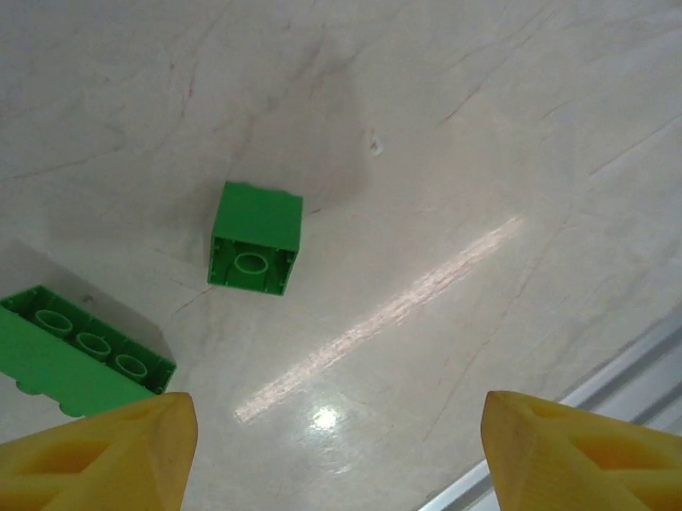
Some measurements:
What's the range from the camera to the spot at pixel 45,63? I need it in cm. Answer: Somewhere near 15.6 cm.
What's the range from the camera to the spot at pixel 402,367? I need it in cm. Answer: Somewhere near 19.9 cm.
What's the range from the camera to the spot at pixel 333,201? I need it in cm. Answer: Somewhere near 18.3 cm.
